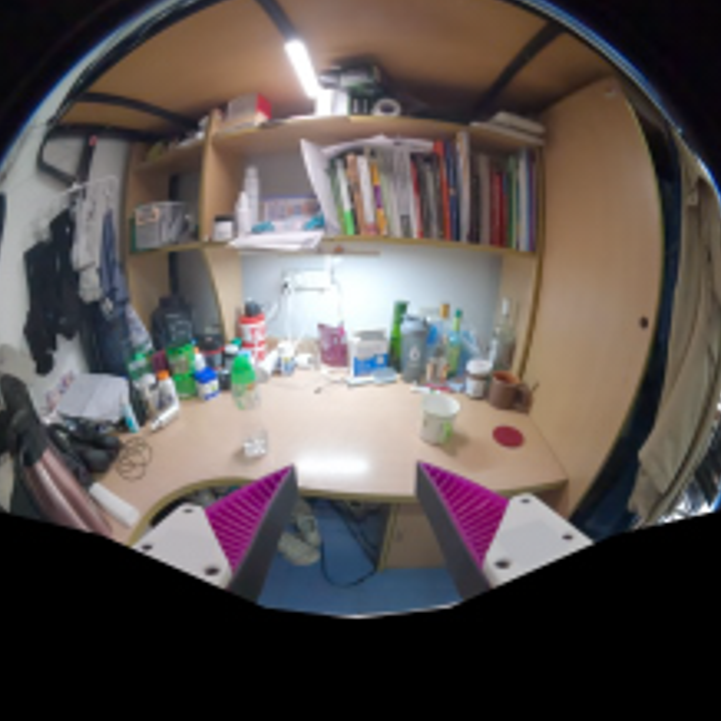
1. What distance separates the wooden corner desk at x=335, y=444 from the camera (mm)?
Around 665 mm.
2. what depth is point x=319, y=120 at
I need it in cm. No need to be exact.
55 cm, roughly.
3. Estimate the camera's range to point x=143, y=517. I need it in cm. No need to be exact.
Looks like 38 cm.
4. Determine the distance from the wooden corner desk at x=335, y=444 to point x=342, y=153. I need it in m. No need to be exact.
Best guess: 0.77 m.
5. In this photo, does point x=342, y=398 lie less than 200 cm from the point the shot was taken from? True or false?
true
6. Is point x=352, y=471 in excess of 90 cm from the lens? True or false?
false
